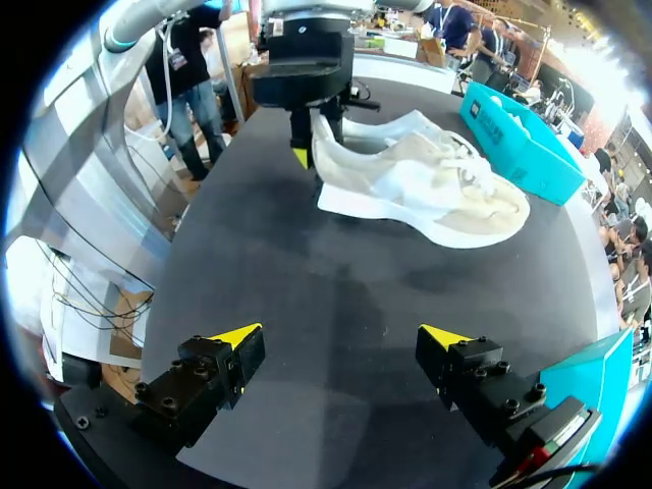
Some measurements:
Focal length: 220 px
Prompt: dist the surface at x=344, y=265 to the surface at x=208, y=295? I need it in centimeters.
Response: Looks like 19.8cm.

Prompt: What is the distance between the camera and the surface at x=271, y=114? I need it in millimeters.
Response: I'd say 481mm.

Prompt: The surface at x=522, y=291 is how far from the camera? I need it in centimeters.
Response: Maybe 26.2cm.

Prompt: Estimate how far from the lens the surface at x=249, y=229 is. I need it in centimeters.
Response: It's 30.5cm away.

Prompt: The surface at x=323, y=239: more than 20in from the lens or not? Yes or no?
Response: No

